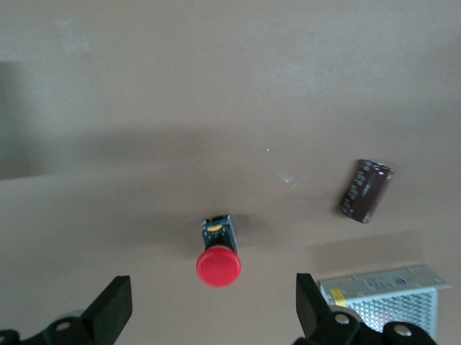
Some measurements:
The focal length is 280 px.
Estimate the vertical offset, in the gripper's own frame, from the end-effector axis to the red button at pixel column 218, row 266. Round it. down by 2 cm
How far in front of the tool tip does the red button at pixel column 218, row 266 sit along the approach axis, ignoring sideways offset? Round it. 7 cm
